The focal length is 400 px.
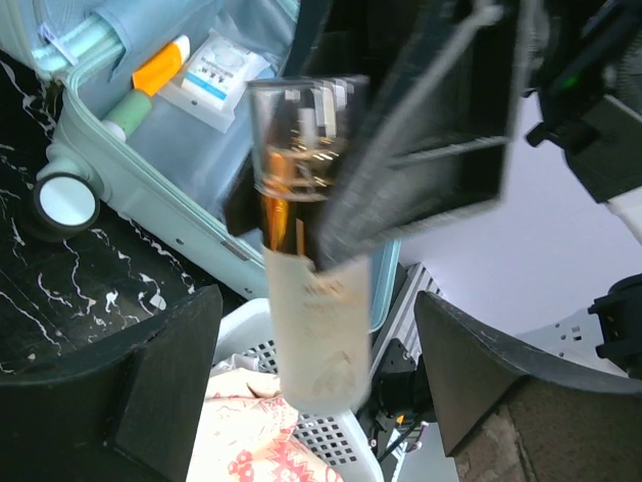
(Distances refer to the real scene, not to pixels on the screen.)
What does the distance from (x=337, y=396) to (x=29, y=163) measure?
1.346 feet

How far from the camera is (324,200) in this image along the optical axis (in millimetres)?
107

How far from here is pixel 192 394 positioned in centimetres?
11.3

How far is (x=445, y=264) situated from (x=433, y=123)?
2.459 ft

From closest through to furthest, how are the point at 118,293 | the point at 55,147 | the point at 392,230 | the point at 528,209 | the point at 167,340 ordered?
the point at 167,340 < the point at 392,230 < the point at 55,147 < the point at 118,293 < the point at 528,209

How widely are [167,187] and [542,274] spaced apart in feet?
2.31

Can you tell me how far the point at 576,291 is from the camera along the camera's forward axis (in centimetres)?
75.1

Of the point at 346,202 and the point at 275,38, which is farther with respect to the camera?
the point at 275,38

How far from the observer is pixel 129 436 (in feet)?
0.24

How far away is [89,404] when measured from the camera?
0.06 meters

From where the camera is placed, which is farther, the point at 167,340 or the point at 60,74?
the point at 60,74

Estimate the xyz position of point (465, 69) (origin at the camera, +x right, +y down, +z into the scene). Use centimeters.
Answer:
(4.7, -5.6, 12.9)

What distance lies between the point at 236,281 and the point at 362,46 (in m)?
0.34

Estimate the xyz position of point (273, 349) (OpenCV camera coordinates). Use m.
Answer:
(-0.052, 0.117, 0.429)

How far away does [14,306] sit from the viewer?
1.133 feet

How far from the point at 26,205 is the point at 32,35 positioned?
0.16 metres

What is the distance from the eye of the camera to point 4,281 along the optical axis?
0.35 metres

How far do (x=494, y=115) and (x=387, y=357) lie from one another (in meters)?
0.57

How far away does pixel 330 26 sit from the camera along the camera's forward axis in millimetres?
138

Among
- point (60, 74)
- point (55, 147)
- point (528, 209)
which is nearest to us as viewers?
point (60, 74)

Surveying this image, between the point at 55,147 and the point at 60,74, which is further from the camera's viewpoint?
the point at 55,147

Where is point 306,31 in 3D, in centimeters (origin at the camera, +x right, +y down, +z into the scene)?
(-0.5, -7.4, 14.0)

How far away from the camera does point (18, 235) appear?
1.200ft
